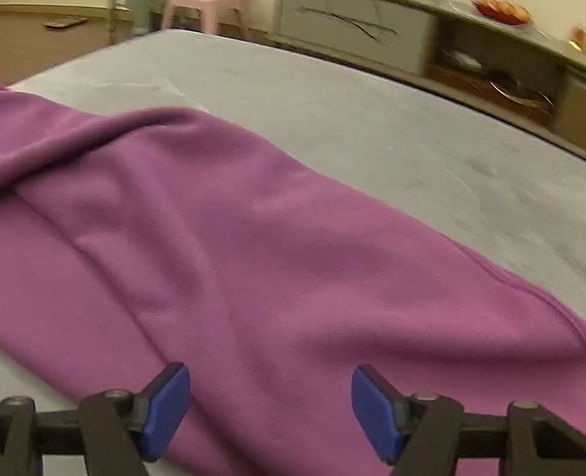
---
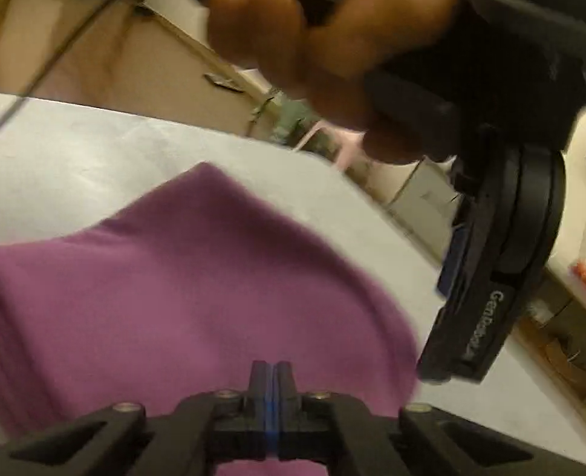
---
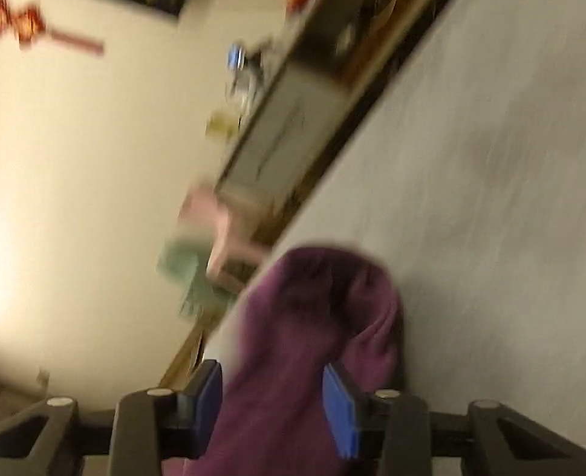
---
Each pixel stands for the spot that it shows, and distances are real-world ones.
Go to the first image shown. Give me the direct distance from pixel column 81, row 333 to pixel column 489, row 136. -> ~45.6cm.
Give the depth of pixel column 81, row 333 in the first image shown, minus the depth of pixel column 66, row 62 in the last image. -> -163.2cm.
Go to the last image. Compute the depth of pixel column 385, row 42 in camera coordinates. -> ~139.3cm.
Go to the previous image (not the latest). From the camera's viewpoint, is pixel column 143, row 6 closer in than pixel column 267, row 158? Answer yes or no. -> No.
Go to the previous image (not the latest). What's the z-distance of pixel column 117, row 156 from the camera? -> ~45.8cm.
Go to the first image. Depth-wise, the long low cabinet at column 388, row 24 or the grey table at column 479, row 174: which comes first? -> The grey table.
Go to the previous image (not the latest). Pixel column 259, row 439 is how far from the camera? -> ~8.3cm.
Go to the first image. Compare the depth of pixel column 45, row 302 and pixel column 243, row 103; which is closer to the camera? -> Pixel column 45, row 302.
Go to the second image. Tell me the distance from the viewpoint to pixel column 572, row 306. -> ~161.1cm.
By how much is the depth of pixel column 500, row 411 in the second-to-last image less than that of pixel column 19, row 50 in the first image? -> 176.3cm.
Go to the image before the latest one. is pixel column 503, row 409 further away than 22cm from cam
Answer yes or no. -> Yes.
